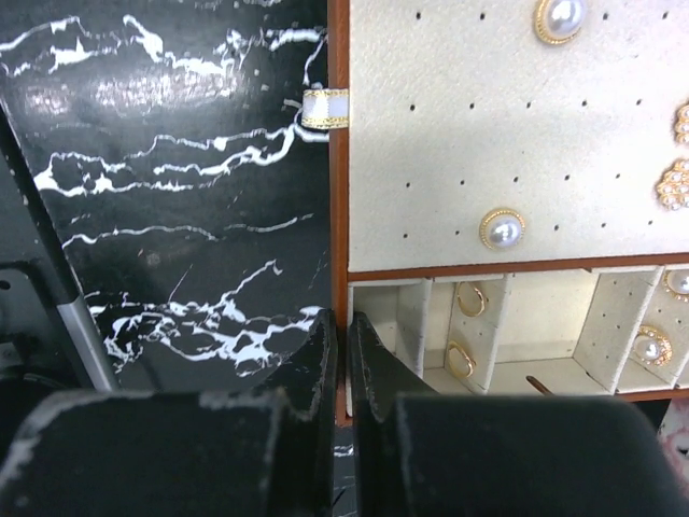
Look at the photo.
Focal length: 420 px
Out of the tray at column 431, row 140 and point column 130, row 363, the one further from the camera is point column 130, row 363.
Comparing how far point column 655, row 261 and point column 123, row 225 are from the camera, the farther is point column 123, row 225.
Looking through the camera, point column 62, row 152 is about 8.8 in away.
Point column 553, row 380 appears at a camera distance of 6.2 in.
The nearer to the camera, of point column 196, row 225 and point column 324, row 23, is point column 324, row 23.
